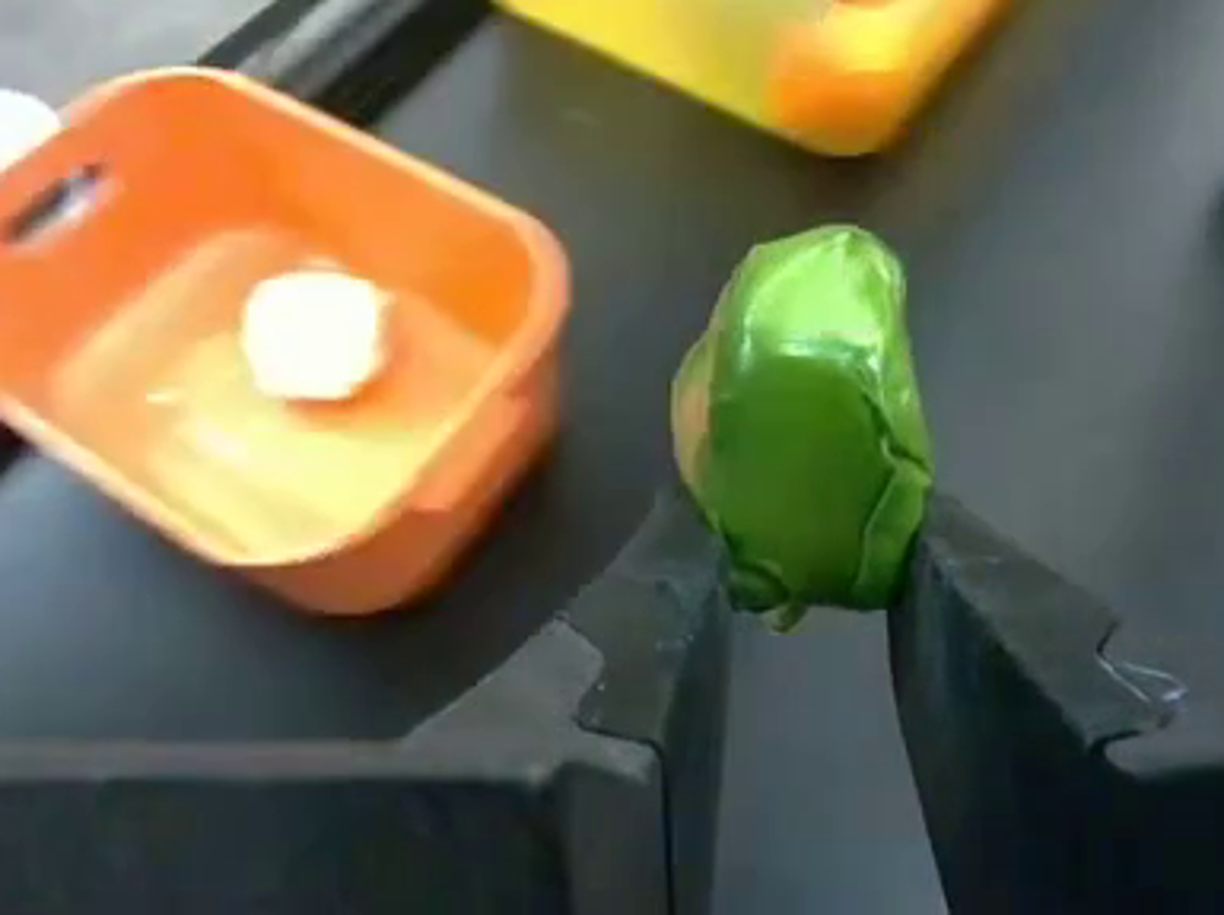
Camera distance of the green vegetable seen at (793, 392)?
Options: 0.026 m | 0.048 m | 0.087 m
0.087 m

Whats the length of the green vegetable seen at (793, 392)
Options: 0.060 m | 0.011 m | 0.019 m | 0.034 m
0.034 m

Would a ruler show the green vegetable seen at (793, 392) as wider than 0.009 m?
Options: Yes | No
Yes

